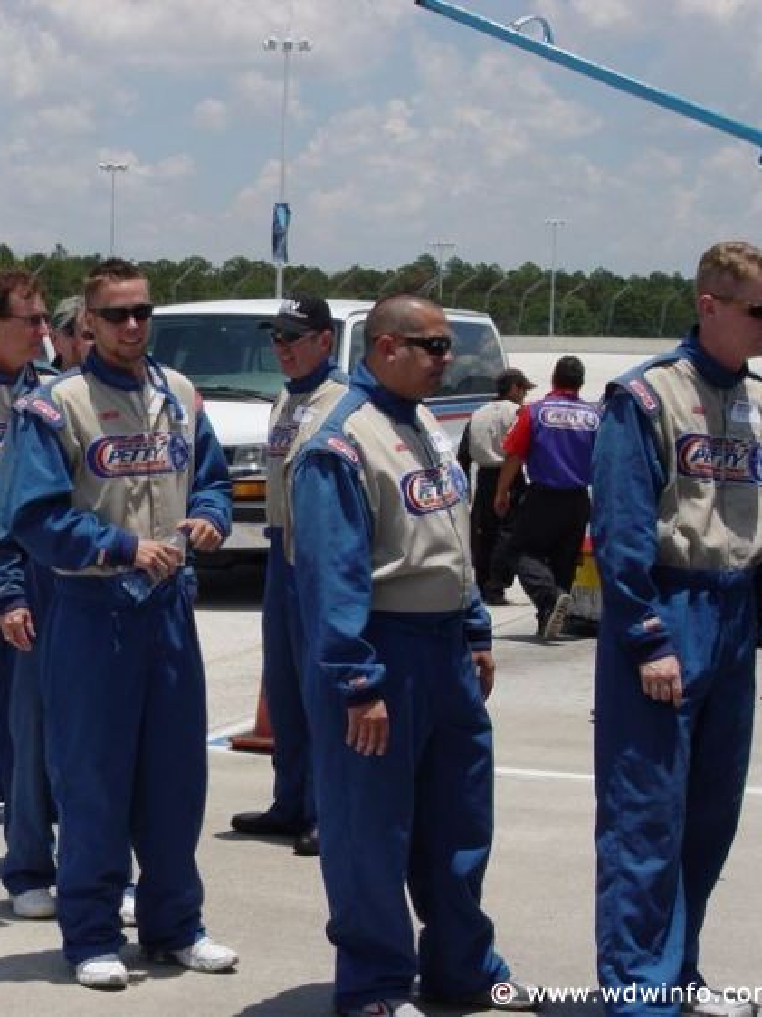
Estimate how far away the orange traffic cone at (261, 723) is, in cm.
875.0
